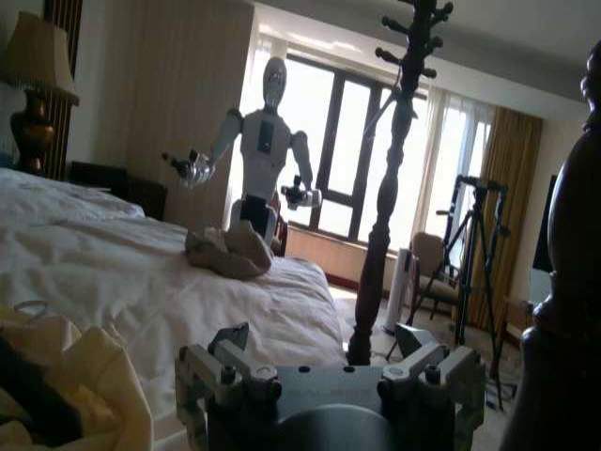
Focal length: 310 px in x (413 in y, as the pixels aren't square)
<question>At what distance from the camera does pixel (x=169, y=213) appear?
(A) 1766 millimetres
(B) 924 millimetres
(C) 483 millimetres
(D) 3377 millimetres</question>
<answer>D</answer>
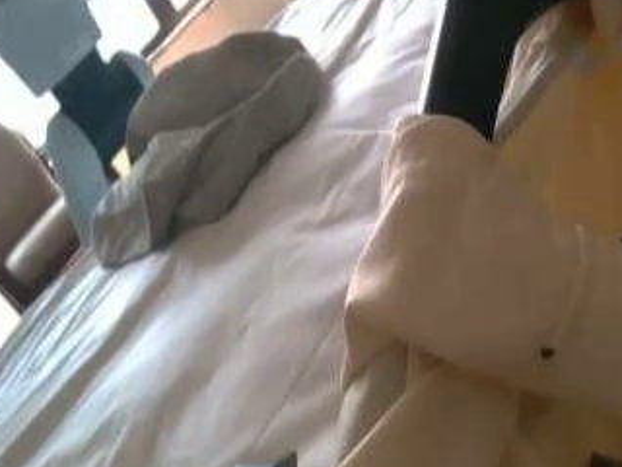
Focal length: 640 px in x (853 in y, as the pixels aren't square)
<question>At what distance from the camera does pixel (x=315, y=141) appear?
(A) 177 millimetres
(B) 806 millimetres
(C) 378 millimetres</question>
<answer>B</answer>
